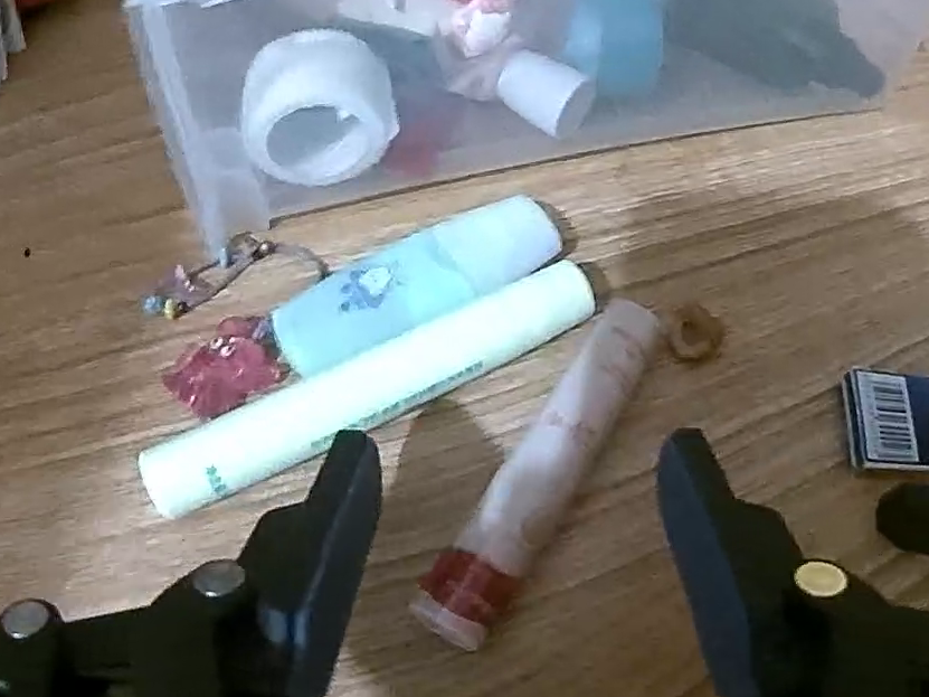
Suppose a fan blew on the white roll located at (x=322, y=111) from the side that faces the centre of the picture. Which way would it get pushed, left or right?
Left.
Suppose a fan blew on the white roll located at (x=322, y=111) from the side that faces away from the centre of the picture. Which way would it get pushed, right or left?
Right.
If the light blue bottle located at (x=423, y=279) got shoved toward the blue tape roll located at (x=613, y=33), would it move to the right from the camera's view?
Yes.
